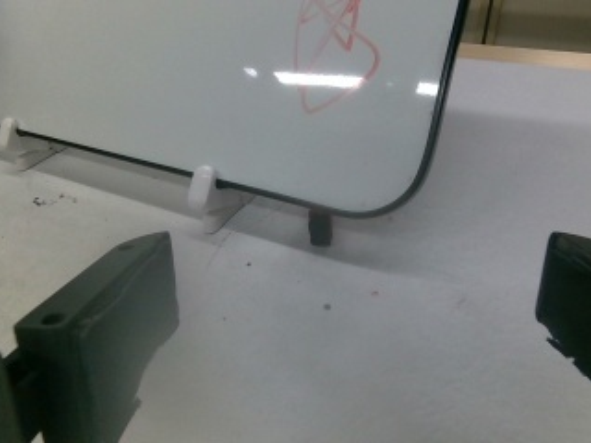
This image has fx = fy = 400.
Estimate depth: the matte worktop at (390,340).
Answer:
16 cm
If I'm looking through this camera, how far away is the white clip at (204,191)?
Answer:
20 cm
Give me the depth of pixel (8,191).
Answer:
27 cm
Pixel (577,26) is how far from the camera?
Answer:
103 cm
At what distance from the camera does pixel (200,37) appear?
Answer:
21 cm
In the actual world, the matte worktop at (390,340) is how far from the white clip at (204,191)?
Answer:
11 cm
